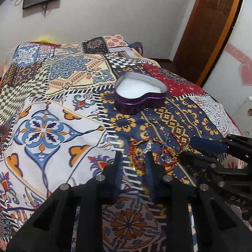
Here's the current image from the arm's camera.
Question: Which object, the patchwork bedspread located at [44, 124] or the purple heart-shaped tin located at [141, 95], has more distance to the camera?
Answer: The purple heart-shaped tin is further away.

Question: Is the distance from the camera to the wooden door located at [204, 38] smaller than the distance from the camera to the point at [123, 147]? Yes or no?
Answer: No

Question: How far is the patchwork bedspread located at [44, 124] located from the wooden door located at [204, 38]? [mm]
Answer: roughly 2048 millimetres

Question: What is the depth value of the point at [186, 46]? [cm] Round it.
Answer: 147 centimetres from the camera.

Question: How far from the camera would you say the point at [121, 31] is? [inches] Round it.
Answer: Approximately 46 inches.

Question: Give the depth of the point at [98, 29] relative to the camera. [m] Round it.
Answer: I'd say 1.03 metres.

